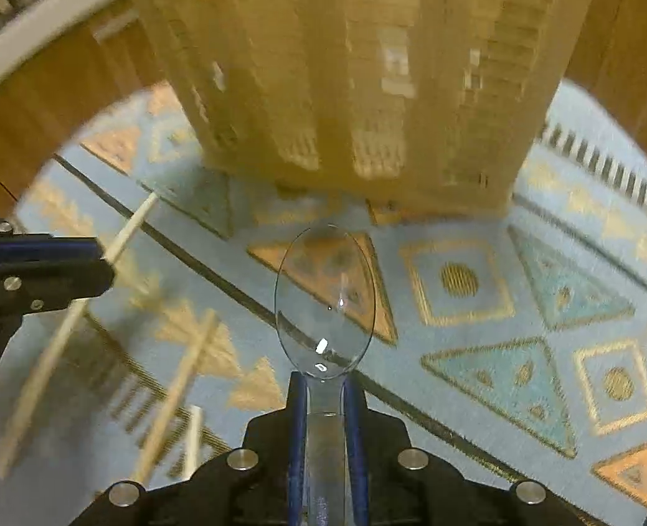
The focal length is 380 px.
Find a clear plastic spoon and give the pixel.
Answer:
(325, 300)

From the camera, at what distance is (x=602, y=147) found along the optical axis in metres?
0.215

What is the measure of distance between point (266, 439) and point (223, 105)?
15.7 cm

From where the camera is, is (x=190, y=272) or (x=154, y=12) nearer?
(x=154, y=12)

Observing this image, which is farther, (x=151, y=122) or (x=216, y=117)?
(x=151, y=122)

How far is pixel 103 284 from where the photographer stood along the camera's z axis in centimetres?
15.1

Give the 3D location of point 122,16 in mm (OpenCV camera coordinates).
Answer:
(-285, -361, 411)

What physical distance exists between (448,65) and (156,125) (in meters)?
0.224

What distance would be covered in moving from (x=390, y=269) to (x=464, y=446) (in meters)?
0.090

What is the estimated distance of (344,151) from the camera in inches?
7.09

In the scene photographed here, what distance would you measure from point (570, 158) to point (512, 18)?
0.154m

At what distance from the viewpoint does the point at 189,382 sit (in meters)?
0.166

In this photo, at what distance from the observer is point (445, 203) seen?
192mm

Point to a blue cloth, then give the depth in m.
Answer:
(547, 325), 0.162 m

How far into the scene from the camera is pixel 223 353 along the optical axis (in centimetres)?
17.2

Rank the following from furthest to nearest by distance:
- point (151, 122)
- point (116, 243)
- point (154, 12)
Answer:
point (151, 122)
point (116, 243)
point (154, 12)

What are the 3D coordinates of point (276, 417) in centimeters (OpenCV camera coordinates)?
(-1.3, 4.1, 9.6)

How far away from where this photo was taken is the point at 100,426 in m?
0.159

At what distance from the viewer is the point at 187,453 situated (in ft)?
0.493

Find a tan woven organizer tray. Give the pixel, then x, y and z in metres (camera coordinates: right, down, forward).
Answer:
(366, 58), at (0.016, -0.078, 0.130)
